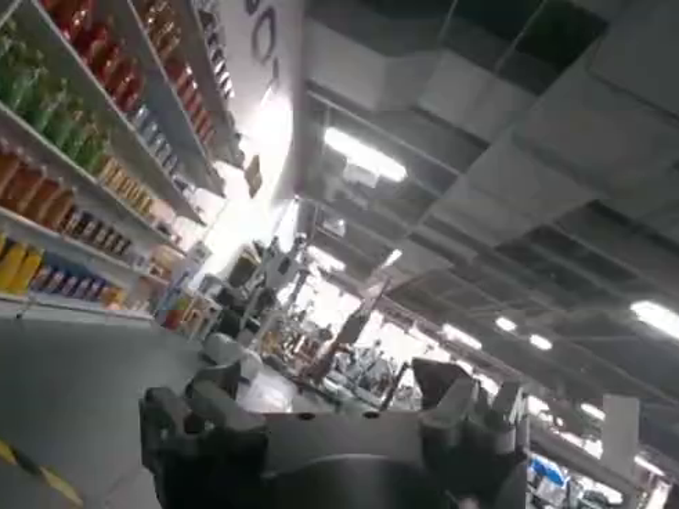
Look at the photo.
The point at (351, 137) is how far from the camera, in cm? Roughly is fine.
It's 785 centimeters away.
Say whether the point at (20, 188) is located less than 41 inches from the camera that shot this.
nope
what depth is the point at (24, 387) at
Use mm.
It's about 1330 millimeters away.
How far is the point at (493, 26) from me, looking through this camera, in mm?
About 4699 millimeters from the camera.
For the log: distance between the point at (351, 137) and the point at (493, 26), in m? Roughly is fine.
Estimated: 3.43 meters.
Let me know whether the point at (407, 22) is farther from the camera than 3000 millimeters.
yep
